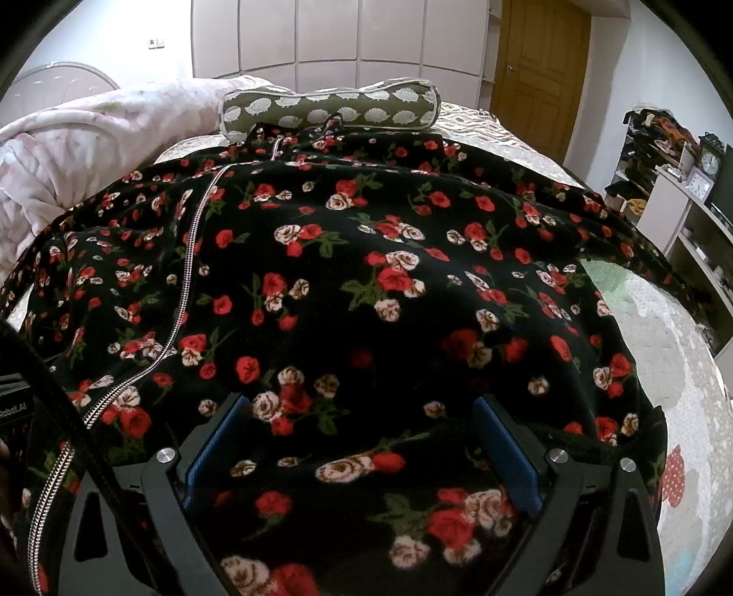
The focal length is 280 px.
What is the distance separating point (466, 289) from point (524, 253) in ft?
0.287

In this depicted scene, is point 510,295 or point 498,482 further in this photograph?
point 510,295

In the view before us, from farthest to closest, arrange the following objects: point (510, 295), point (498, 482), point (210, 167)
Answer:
1. point (210, 167)
2. point (510, 295)
3. point (498, 482)

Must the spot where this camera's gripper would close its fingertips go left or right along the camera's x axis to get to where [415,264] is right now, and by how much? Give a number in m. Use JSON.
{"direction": "right", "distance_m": 0.023}

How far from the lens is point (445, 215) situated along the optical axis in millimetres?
171

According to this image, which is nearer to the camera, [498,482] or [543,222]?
[498,482]

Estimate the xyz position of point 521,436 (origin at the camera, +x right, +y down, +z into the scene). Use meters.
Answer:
(0.051, 0.039, 0.074)

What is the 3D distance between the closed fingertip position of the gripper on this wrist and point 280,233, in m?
0.095

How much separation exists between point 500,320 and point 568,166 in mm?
3307

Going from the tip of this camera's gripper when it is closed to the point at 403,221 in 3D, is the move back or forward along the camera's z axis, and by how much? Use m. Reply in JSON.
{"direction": "forward", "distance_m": 0.034}

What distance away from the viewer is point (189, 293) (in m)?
0.148

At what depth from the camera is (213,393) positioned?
11.3 centimetres

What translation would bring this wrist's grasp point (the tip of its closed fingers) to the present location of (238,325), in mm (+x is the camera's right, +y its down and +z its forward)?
(-64, -31, 3)

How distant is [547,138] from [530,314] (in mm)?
3114

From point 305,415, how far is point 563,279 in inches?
7.22

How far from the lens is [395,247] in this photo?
13.5 cm

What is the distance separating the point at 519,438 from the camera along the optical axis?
0.073 metres

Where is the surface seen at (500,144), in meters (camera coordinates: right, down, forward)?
(0.324, -0.403, 0.520)

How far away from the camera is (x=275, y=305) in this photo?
0.132 metres

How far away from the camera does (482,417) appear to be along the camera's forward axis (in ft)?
0.310

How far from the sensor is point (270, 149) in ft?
1.031

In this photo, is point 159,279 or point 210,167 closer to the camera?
point 159,279

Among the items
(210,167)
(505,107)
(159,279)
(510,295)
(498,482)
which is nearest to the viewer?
(498,482)

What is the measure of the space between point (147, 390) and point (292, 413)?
73 mm

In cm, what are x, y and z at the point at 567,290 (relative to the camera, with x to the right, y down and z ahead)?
(13.9, -1.6, 15.5)

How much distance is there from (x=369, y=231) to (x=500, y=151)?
1.624 feet

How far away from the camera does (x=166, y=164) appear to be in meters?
0.269
